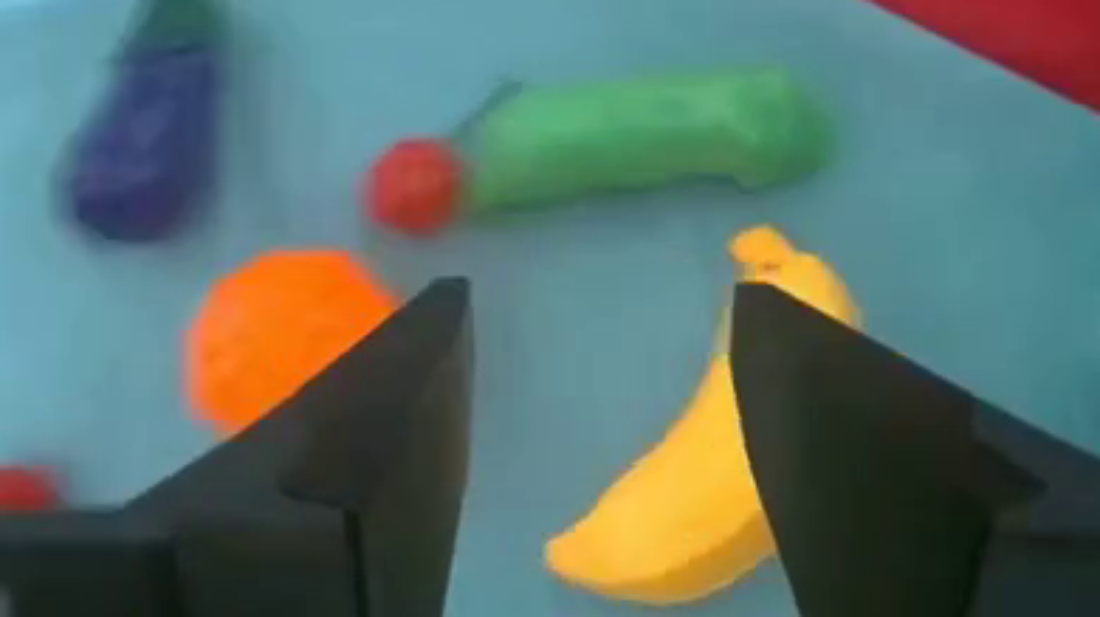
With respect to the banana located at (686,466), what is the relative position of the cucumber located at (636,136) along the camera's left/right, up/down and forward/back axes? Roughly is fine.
Left 0 inches, up 3 inches, forward 1 inch.
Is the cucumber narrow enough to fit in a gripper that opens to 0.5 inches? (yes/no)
No.
